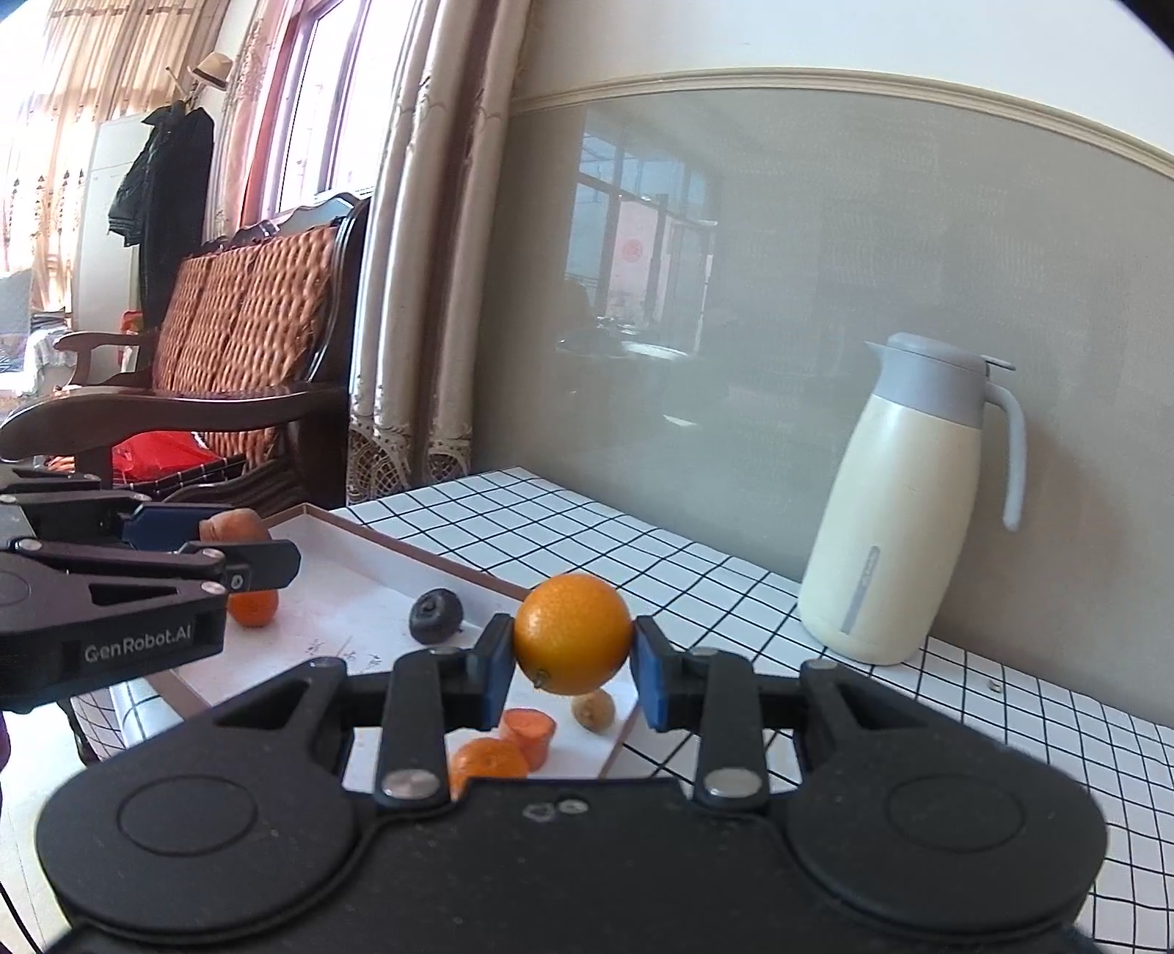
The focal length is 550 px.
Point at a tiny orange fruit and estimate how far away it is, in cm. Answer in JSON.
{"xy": [572, 627], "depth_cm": 12.9}
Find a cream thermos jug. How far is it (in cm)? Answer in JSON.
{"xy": [890, 534], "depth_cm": 37.8}
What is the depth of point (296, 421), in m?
0.789
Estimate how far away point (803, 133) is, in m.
0.463
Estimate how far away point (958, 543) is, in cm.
37.1
